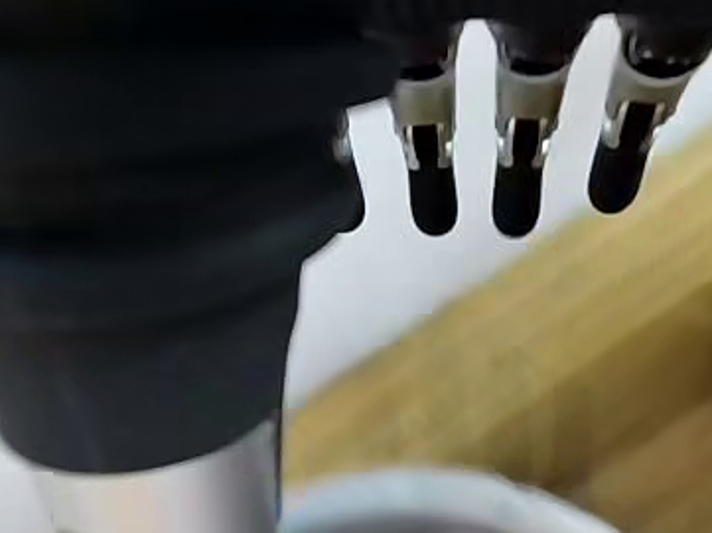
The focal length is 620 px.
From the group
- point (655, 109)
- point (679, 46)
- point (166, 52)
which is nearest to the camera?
point (166, 52)

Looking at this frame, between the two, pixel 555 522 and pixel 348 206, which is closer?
pixel 348 206

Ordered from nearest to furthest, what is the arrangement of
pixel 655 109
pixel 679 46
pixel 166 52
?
1. pixel 166 52
2. pixel 679 46
3. pixel 655 109

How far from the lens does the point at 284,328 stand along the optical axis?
0.209ft

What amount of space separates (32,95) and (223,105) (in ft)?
0.043

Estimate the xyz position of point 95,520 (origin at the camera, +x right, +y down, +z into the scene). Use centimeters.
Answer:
(-2.7, 2.6, 6.3)

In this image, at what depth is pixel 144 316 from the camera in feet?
0.176

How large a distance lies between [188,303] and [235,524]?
1.10 inches

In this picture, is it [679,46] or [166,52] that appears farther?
[679,46]

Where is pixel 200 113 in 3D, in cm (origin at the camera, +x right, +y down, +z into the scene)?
(-1.2, -1.2, 5.0)

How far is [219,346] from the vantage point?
2.24 inches

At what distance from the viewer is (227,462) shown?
0.205 feet

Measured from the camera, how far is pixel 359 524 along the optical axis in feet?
0.399

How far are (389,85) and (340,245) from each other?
0.149 m

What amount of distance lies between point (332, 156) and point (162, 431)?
3.1 centimetres

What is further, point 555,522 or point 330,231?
point 555,522

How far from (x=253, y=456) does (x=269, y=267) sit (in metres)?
0.022

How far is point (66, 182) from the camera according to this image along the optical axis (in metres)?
0.050

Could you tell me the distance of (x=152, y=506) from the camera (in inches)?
2.42

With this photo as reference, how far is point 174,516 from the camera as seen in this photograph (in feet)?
0.204

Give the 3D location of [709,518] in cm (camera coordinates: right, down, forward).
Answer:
(9.0, 6.4, 14.4)

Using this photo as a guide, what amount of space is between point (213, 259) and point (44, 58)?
18 millimetres

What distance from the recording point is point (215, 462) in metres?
0.062
